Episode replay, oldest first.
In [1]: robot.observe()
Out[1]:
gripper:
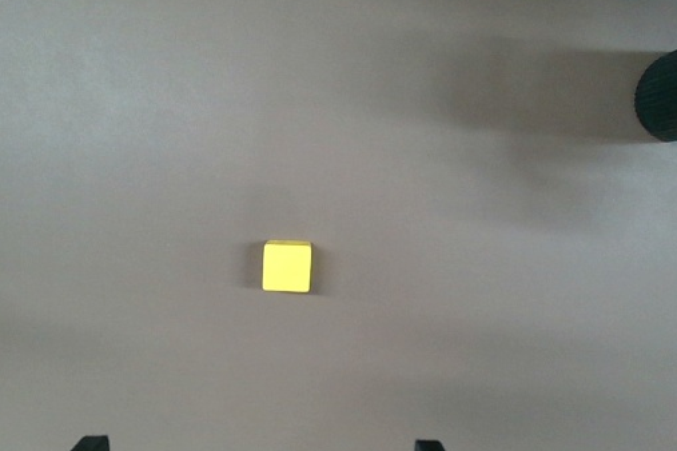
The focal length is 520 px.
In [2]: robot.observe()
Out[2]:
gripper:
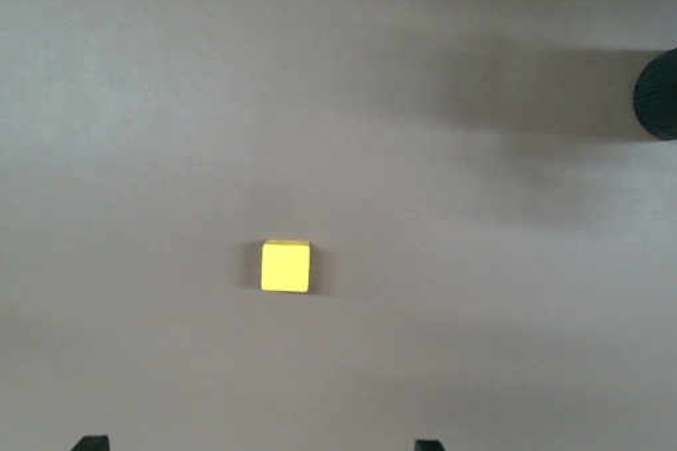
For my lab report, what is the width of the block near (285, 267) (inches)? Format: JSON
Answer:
{"result_in": 2.1}
